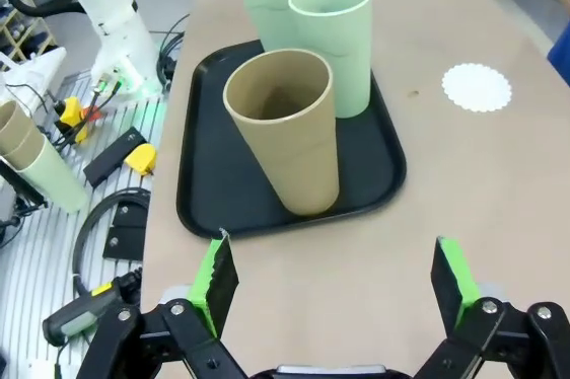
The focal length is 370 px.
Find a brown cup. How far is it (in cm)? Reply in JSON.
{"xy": [283, 130], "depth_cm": 25.7}
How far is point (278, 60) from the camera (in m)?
0.305
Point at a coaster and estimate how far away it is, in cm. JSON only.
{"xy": [477, 87], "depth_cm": 46.6}
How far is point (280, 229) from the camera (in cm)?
36.5
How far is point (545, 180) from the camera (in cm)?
36.7
